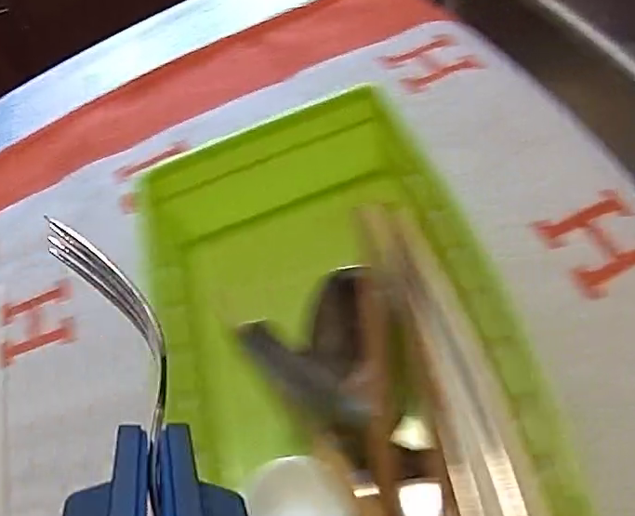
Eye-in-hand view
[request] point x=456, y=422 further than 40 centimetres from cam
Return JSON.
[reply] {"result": false}
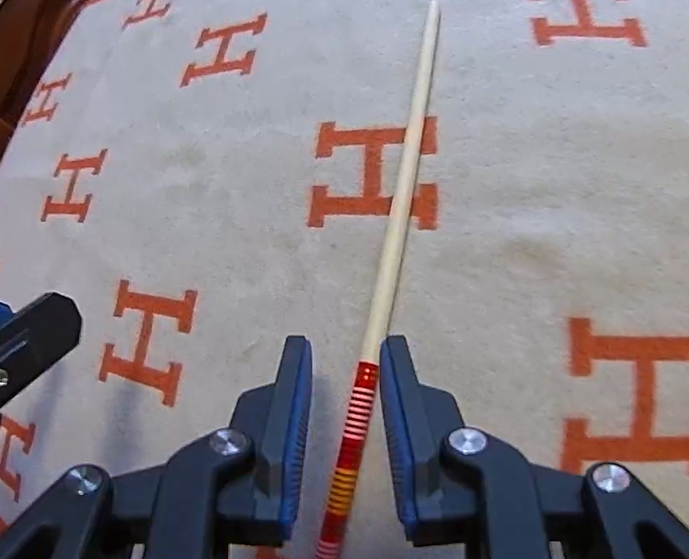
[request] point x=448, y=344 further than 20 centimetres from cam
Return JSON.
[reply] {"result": false}
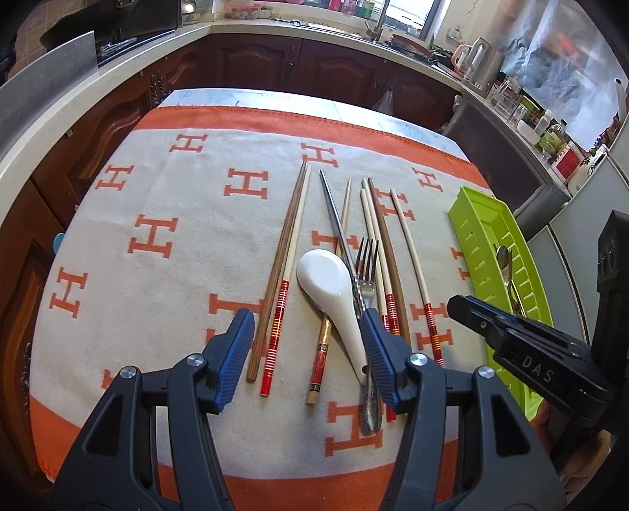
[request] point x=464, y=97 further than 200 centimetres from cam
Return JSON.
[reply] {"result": false}
